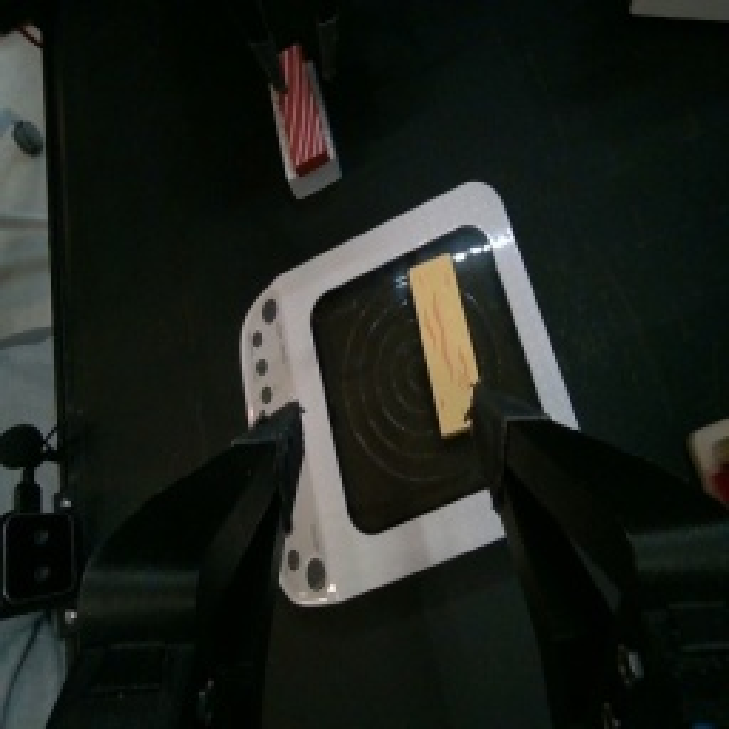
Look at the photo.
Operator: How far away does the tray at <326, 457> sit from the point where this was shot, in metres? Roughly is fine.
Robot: 0.25 m.
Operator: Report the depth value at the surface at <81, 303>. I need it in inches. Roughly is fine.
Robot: 15 in.
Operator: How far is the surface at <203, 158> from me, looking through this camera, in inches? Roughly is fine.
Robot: 15 in.
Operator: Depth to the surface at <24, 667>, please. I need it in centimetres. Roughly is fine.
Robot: 31 cm.
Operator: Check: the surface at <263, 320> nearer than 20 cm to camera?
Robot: No.
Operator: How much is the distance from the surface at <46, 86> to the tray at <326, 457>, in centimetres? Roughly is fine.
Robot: 44 cm.
